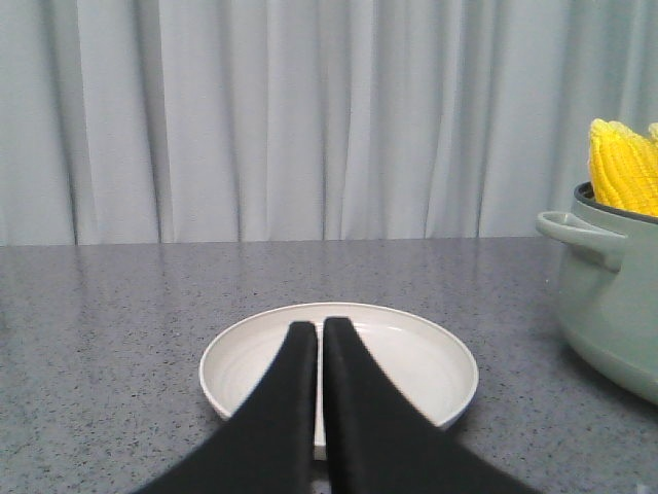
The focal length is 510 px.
1. Which vertical direction, in this photo, should the gripper move to close the distance between itself and the white plate at (430, 365)? Answer in JSON.
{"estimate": "down"}
2. Horizontally speaking, would a leftward step take the gripper away from the white plate at (430, 365)? Answer in JSON.
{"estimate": true}
3. For the pale green electric pot at (609, 272) to end up at the white plate at (430, 365), does it shift right or left? Answer in JSON.
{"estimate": "left"}
4. To get to the white plate at (430, 365), what vertical direction in the photo does the pale green electric pot at (609, 272) need to move in? Answer in JSON.
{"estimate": "down"}
5. Would a 3.5 inches advance of the gripper push its fingertips past the spot where they're even with the pale green electric pot at (609, 272)? Answer in JSON.
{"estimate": false}
